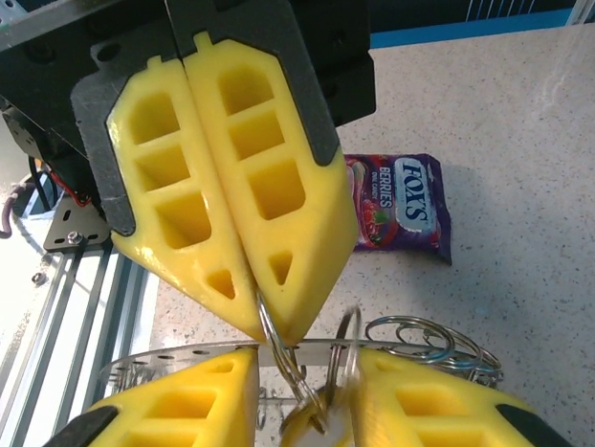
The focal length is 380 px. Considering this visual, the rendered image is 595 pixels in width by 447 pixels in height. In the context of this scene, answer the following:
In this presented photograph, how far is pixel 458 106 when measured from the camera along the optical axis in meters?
0.489

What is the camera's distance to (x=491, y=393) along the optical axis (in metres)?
0.066

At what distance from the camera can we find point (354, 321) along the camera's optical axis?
0.313 meters

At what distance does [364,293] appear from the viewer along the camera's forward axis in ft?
1.084

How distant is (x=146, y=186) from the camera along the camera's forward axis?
79 millimetres

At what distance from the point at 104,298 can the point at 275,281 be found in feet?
1.092

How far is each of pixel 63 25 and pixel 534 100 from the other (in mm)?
554

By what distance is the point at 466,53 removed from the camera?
0.572m

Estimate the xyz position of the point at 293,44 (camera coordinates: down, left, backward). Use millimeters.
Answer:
(-38, 1, -79)

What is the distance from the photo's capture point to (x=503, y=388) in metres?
0.273

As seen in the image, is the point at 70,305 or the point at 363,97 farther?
the point at 70,305

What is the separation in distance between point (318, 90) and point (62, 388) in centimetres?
33.4

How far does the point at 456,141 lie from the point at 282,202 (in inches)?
16.73

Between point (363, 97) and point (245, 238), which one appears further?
point (363, 97)

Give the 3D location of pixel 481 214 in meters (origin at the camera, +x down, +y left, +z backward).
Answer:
(-0.009, -0.186, -0.375)

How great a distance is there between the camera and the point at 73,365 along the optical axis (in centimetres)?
30.8

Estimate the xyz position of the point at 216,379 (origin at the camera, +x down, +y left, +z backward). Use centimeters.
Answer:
(3.1, 1.6, -7.3)

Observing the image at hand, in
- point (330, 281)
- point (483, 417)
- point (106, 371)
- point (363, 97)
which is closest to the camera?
point (483, 417)

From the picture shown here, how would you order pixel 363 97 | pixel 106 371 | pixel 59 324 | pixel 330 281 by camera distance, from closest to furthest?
pixel 330 281, pixel 363 97, pixel 106 371, pixel 59 324

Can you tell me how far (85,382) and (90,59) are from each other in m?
0.292

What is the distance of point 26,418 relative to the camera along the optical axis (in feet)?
0.934

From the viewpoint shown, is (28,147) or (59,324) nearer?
(59,324)

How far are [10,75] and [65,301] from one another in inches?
12.34
